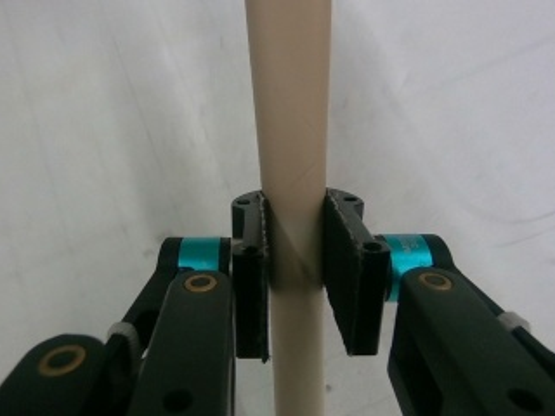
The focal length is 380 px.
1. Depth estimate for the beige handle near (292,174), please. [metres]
From where the picture was taken, the beige handle near (292,174) is about 0.080 metres away.
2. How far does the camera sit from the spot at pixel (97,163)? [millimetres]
Measured from the camera, the spot at pixel (97,163) is 166 millimetres away.
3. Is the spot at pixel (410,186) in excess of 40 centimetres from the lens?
No
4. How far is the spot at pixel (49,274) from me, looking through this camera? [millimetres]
The range from the camera to the spot at pixel (49,274) is 153 millimetres.
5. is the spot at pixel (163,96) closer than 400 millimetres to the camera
Yes
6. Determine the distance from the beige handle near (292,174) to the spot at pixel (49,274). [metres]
Measured in 3D, the distance from the beige handle near (292,174) to the spot at pixel (49,274) is 0.128 metres.
